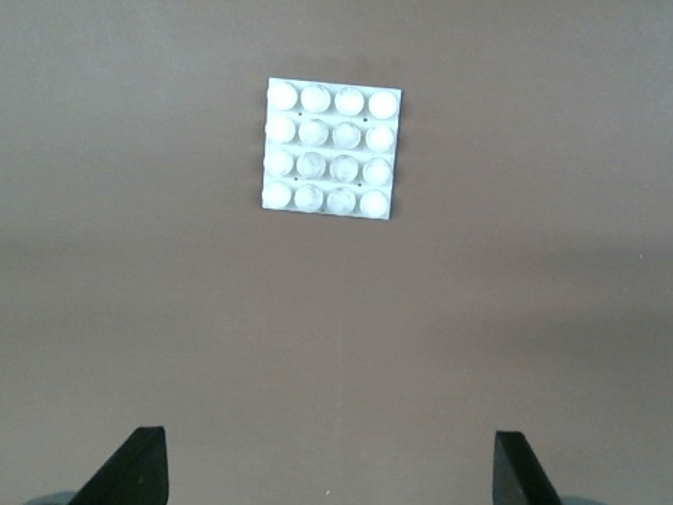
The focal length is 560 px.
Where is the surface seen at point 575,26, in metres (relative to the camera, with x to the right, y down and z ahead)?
(0.224, -0.212, 0.504)

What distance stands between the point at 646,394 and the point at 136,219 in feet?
1.851

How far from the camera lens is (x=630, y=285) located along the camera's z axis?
55.1cm

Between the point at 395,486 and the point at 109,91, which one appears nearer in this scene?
the point at 109,91

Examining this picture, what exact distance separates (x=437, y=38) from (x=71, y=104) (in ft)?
1.202

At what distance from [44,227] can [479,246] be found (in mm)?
450

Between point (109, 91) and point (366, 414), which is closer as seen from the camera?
point (109, 91)

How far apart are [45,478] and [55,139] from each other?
1.264 ft

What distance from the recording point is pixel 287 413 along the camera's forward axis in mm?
618

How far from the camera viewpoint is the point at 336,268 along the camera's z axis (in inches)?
22.79

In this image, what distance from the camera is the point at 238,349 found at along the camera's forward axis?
608 millimetres

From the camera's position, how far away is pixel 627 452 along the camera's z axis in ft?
1.935

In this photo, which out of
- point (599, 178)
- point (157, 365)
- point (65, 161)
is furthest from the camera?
point (157, 365)

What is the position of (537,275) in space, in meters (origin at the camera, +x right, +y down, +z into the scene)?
(0.205, 0.024, 0.559)

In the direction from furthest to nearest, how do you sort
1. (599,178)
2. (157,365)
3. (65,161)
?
(157,365)
(65,161)
(599,178)

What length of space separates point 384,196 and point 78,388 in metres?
0.398

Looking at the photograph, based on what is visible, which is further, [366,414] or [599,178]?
[366,414]

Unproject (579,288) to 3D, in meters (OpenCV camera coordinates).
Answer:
(0.249, 0.037, 0.557)

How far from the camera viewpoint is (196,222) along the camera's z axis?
1.911ft

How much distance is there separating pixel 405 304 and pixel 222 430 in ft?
0.817

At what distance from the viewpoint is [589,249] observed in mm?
548

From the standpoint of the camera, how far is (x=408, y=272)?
1.876ft

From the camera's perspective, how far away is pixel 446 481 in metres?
0.618
